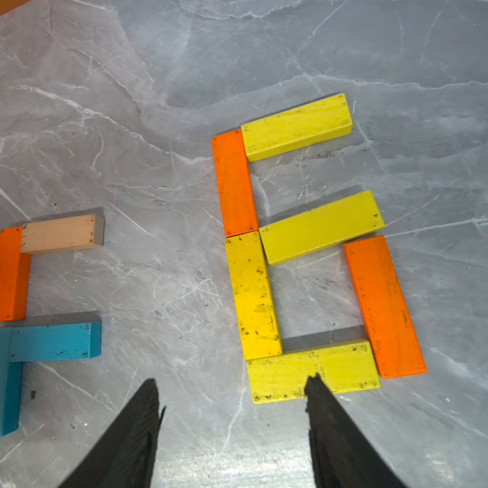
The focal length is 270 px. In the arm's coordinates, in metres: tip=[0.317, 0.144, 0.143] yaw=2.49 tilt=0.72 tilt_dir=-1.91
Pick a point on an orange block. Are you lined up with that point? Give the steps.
Orange block: pixel (10, 274)
Spot straight below the gripper: (275, 346)
Error right in the picture ≈ -0.267 m
Error up in the picture ≈ 0.054 m
Picture right, in the arm's axes = (cos(yaw), sin(yaw)) = (cos(2.49), sin(2.49)) = (-0.795, 0.606)
Picture up, in the arm's axes = (-sin(yaw), cos(yaw)) = (-0.606, -0.795)
Move = error right · picture right + error up · picture up = -0.267 · (-0.795, 0.606) + 0.054 · (-0.606, -0.795) = (0.180, -0.205) m
Target = tip + move = (0.317, 0.144) + (0.180, -0.205) = (0.497, -0.061) m
Distance to move = √(0.180² + (-0.205)²) = 0.273 m
Lined up (within 0.02 m)? 0.273 ≥ 0.02, so no
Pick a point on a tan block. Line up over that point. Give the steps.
Tan block: pixel (60, 233)
Spot straight below the gripper: (275, 346)
Error right in the picture ≈ -0.210 m
Error up in the picture ≈ 0.091 m
Picture right, in the arm's axes = (cos(yaw), sin(yaw)) = (cos(2.49), sin(2.49)) = (-0.795, 0.606)
Picture up, in the arm's axes = (-sin(yaw), cos(yaw)) = (-0.606, -0.795)
Move = error right · picture right + error up · picture up = -0.210 · (-0.795, 0.606) + 0.091 · (-0.606, -0.795) = (0.112, -0.200) m
Target = tip + move = (0.317, 0.144) + (0.112, -0.200) = (0.429, -0.056) m
Distance to move = √(0.112² + (-0.200)²) = 0.229 m
Lined up already (within 0.02 m)? 0.229 ≥ 0.02, so no
